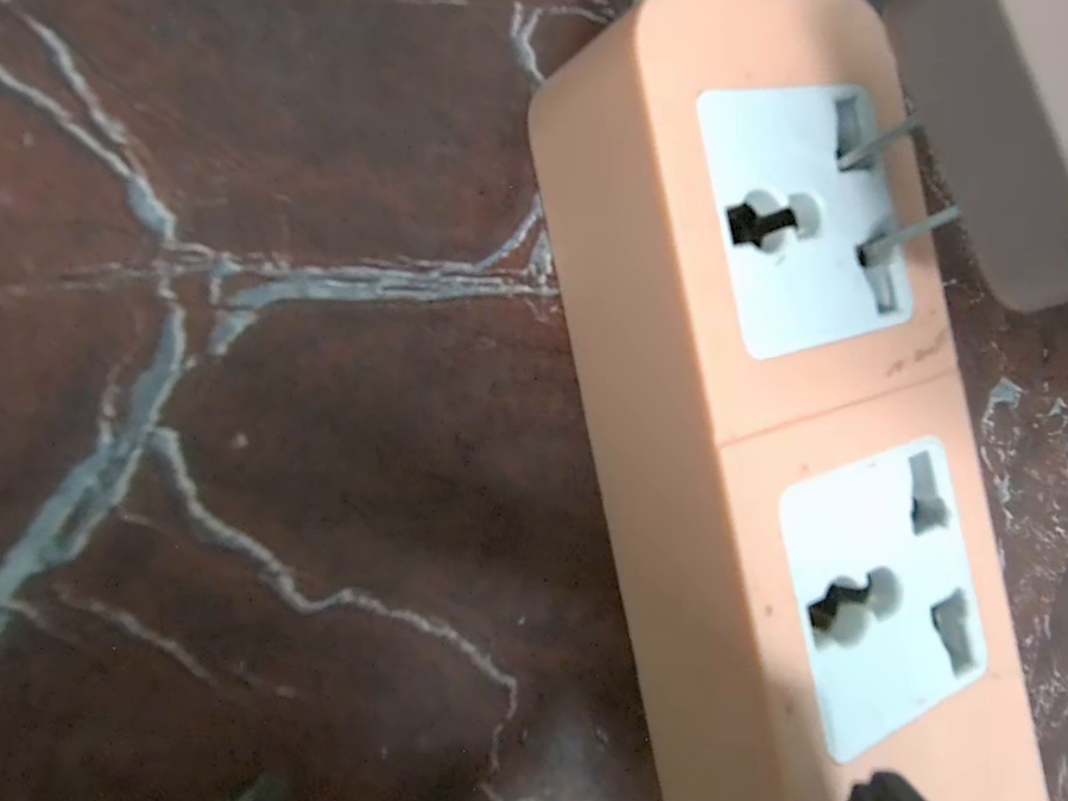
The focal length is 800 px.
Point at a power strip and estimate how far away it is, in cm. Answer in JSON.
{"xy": [777, 414], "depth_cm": 10.5}
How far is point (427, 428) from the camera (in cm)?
11.3
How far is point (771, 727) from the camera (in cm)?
10.0
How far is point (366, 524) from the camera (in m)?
0.11
